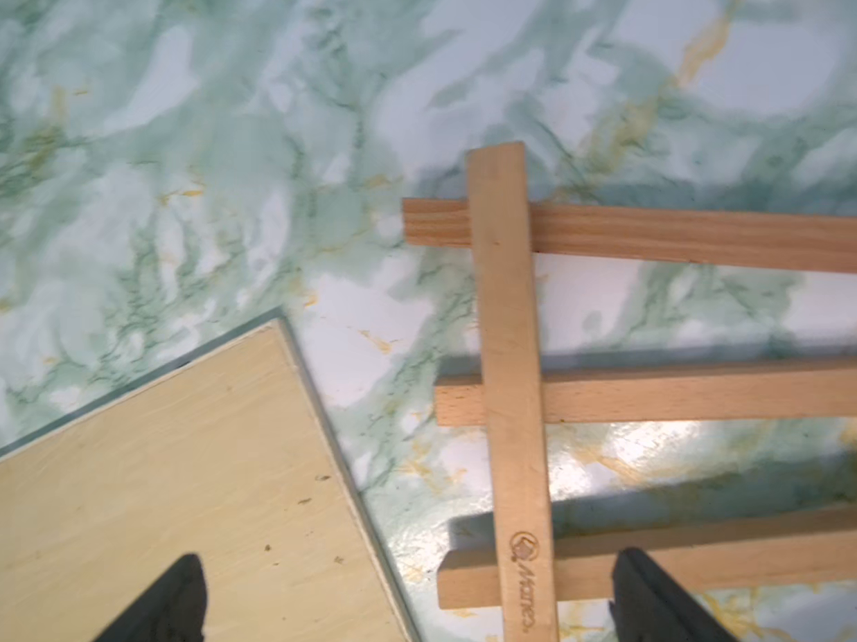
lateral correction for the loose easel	Right.
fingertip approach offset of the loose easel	8 centimetres.
